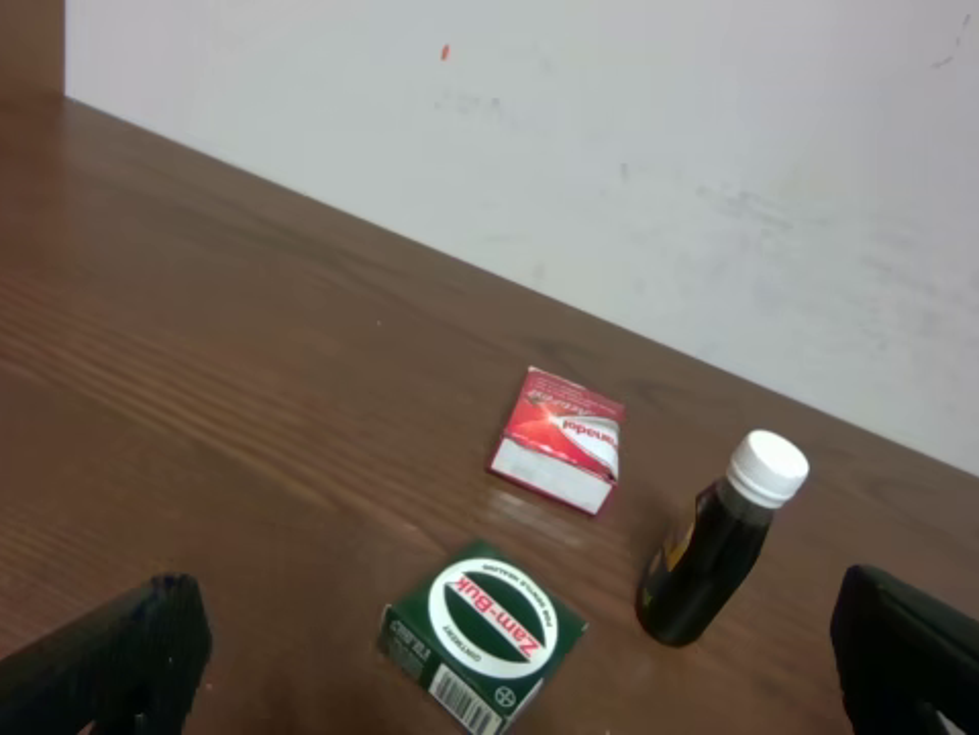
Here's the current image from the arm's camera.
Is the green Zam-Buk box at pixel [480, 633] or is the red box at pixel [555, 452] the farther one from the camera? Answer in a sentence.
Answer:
The farther one is the red box.
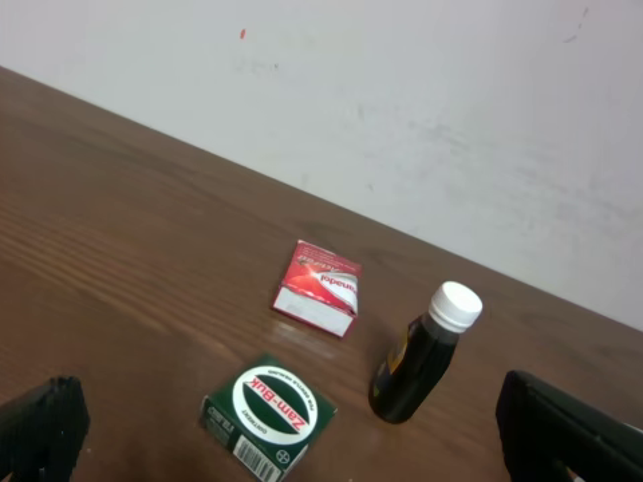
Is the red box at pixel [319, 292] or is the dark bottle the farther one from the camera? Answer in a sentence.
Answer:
The farther one is the red box.
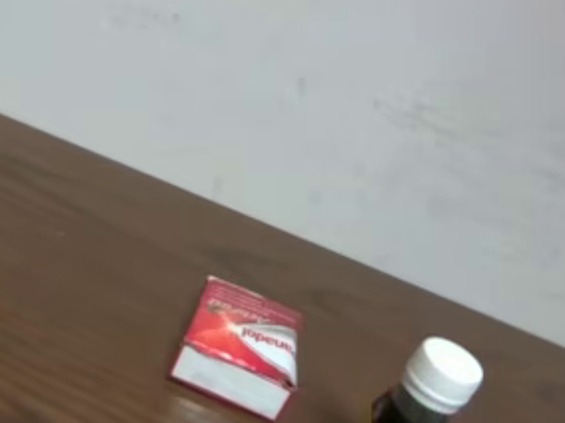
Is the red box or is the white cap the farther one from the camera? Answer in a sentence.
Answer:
The farther one is the red box.
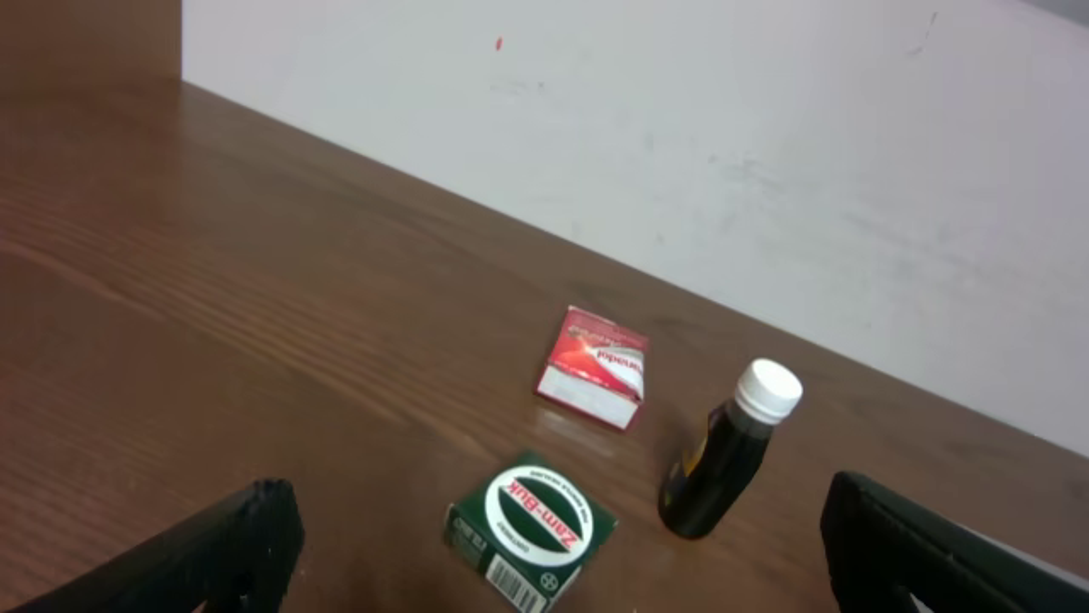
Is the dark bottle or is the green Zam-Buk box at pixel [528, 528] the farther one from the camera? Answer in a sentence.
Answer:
The farther one is the dark bottle.
